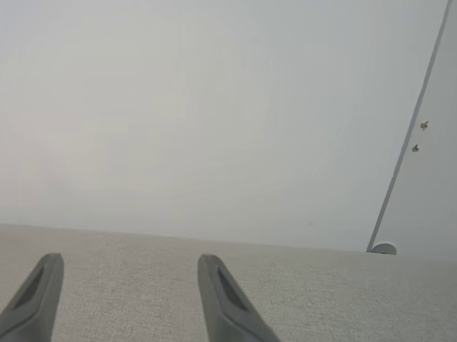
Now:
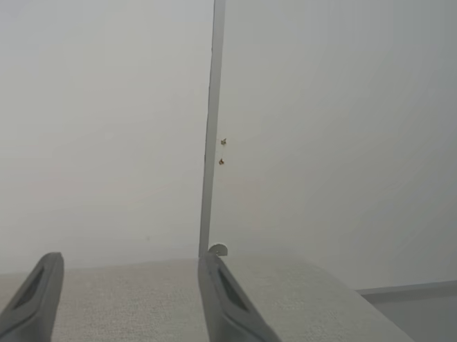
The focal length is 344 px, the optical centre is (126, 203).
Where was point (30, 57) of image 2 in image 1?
[226, 12]
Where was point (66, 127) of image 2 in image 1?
[248, 90]
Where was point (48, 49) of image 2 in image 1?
[247, 3]
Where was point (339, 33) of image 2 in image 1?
out of view
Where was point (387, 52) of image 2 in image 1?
out of view
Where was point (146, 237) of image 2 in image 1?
[310, 220]
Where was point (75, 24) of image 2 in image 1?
out of view
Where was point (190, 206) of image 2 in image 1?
[372, 193]
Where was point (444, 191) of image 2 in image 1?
out of view
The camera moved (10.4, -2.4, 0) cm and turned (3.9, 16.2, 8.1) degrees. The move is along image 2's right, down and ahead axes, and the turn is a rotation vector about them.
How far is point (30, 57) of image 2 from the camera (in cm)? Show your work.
In image 1: (226, 12)
Lens distortion: small
Corrected for the turn = (226, 12) rotated by (-3.9, -16.2, -8.1) degrees = (100, 42)
Parallax in x = 100 − 30 = 70 px
Pixels from centre = 100 − 126 = -26 px
Depth = (focal length × move right − pixels from centre × move ahead) / parallax = (344 × 10.4 − (-26) × 0) / 70 = (3577.6 − 0) / 70 = 3577.6 / 70 = 51.1 cm
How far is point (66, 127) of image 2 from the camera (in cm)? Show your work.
In image 1: (248, 90)
Lens distortion: small
Corrected for the turn = (248, 90) rotated by (-3.9, -16.2, -8.1) degrees = (131, 112)
Parallax in x = 131 − 66 = 65 px
Pixels from centre = 131 − 126 = 5 px
Depth = (focal length × move right − pixels from centre × move ahead) / parallax = (344 × 10.4 − 5 × 0) / 65 = (3577.6 − 0) / 65 = 3577.6 / 65 = 55.0 cm
